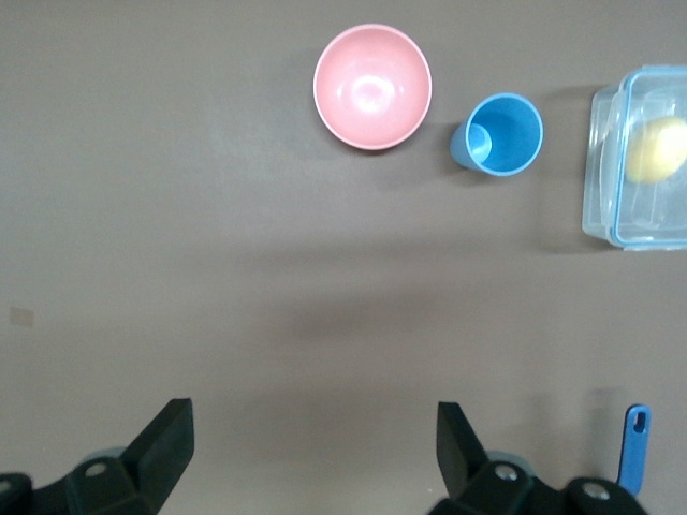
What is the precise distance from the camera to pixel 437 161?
1.776 feet

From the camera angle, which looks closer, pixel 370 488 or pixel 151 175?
pixel 151 175

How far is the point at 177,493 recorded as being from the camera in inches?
23.70

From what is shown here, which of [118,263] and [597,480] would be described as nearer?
[597,480]

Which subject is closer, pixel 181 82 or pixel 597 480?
pixel 597 480

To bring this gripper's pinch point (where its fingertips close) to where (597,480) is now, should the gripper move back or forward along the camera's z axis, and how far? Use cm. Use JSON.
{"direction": "back", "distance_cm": 6.6}

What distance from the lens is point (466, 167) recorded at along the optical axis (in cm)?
54.4

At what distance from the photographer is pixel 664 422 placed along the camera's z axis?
61.7 cm

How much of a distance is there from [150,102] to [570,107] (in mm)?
537

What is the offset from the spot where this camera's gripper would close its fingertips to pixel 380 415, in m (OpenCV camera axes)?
(0.060, 0.165, 0.432)

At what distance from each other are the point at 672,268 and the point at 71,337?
837 mm

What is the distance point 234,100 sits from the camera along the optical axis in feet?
1.700

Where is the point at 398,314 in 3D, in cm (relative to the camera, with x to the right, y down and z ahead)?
(7.2, 7.7, 57.2)

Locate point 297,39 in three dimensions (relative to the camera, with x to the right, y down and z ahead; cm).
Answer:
(-6.0, -27.2, 51.0)

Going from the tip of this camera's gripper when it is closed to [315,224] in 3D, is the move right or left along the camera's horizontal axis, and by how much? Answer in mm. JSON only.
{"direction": "left", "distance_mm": 30}

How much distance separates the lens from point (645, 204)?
20.53 inches

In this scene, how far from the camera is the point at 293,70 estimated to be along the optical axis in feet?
1.692

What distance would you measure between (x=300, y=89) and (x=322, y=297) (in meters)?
0.270

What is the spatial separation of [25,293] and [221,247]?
0.882 feet

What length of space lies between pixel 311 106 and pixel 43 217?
0.374 m

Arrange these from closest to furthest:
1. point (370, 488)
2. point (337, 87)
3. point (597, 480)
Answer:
1. point (597, 480)
2. point (337, 87)
3. point (370, 488)

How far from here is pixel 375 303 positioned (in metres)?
0.568

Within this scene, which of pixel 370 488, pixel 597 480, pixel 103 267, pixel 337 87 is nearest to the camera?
pixel 597 480

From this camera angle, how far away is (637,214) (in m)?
0.520

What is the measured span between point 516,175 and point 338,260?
0.262m

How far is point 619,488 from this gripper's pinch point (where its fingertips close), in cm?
10.1

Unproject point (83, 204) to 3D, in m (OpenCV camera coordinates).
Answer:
(-0.339, -0.071, 0.530)
